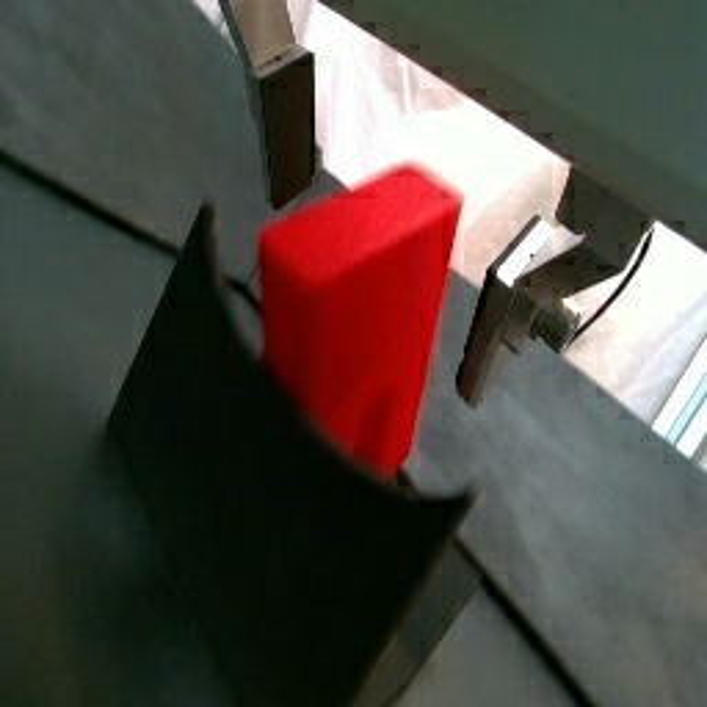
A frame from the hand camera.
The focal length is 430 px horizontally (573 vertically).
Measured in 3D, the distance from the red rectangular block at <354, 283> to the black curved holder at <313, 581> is 5.9cm.
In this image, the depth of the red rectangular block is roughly 11.5cm.
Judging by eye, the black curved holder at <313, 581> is 11.1cm from the camera.
